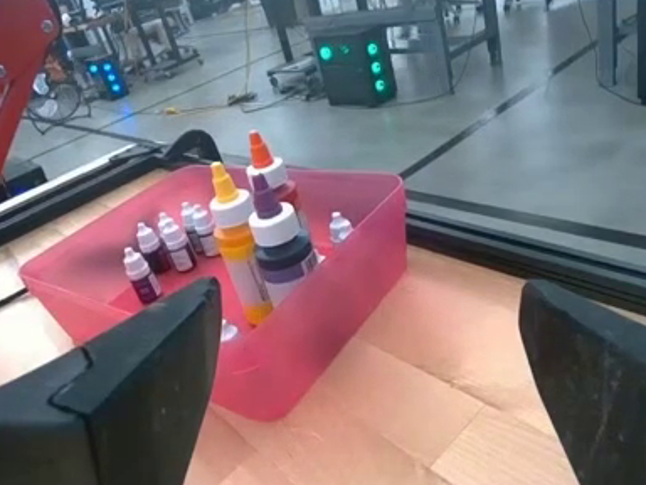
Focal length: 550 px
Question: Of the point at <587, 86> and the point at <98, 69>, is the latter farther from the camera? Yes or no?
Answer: Yes.

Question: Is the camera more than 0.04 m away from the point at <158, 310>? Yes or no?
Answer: Yes.

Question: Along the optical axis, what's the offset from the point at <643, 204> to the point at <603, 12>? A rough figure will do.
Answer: About 0.8 m.

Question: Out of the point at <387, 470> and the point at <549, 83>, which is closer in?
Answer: The point at <387, 470>.

